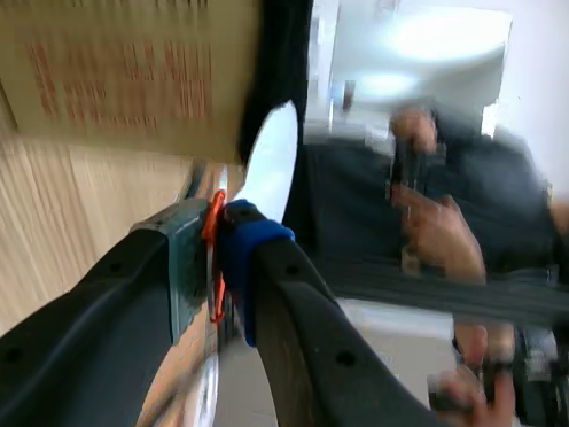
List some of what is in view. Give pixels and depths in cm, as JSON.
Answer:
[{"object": "thin orange-red strip", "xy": [215, 212], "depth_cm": 10.9}]

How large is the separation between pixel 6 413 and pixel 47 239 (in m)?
0.191

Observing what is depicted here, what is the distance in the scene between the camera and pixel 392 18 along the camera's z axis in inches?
99.57

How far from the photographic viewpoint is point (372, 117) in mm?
2904

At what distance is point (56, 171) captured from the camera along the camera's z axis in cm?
21.9

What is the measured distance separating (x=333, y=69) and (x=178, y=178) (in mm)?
2527

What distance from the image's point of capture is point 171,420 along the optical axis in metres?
0.536

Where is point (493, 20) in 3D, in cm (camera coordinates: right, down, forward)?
(111.3, -103.1, 241.6)

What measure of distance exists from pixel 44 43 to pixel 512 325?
2.738 ft

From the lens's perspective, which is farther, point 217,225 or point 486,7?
point 486,7

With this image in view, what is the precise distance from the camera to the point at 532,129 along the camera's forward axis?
7.970ft

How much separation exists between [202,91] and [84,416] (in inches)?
4.56

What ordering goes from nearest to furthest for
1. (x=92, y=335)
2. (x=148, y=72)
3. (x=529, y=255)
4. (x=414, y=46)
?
1. (x=92, y=335)
2. (x=148, y=72)
3. (x=529, y=255)
4. (x=414, y=46)

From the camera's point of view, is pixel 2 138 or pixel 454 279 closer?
pixel 2 138

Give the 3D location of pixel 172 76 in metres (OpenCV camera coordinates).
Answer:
(-0.039, -0.047, 0.152)

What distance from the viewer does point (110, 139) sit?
0.574ft

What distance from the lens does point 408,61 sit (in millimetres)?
2702

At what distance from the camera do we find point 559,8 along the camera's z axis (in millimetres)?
2324
